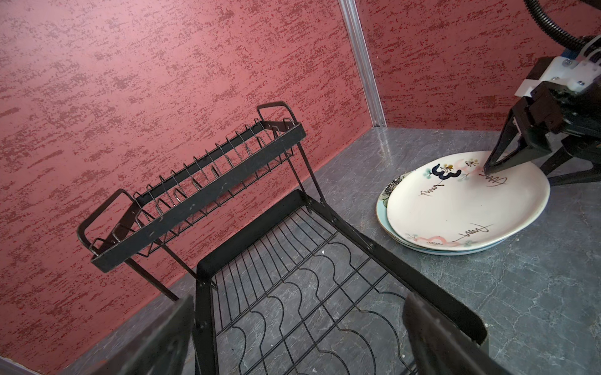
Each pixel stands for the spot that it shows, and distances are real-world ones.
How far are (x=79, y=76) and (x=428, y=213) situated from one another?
712mm

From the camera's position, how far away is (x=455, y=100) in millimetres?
569

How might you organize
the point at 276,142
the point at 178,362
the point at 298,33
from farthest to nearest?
the point at 298,33, the point at 276,142, the point at 178,362

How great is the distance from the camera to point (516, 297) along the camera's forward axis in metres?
0.24

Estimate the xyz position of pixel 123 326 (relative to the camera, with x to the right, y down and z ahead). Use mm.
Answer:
(-443, 332, 534)

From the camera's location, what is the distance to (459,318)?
215 millimetres

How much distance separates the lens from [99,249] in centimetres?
22.3

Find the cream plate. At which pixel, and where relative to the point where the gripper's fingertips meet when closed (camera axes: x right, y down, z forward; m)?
(465, 208), offset (0.270, -0.018, 0.245)

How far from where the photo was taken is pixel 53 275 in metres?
0.48

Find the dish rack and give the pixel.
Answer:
(293, 260)

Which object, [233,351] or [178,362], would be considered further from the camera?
[233,351]

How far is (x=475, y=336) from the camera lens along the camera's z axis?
0.652 ft

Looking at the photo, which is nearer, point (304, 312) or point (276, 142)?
point (276, 142)

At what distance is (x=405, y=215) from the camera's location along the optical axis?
37.9 cm

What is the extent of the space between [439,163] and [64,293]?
2.878 ft

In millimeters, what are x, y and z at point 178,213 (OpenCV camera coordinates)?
(-129, 27, 227)

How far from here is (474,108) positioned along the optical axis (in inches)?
21.35

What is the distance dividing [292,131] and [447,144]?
44.0 cm

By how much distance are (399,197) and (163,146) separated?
548 millimetres
